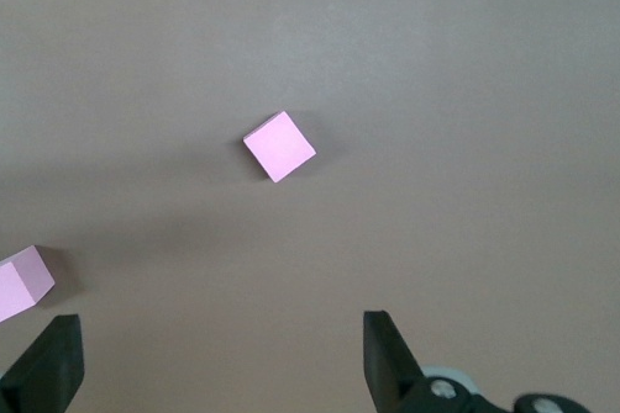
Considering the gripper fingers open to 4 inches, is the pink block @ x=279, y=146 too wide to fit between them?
No.
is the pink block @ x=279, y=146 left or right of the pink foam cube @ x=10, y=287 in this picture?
right
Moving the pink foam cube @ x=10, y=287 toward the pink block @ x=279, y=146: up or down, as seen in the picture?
up
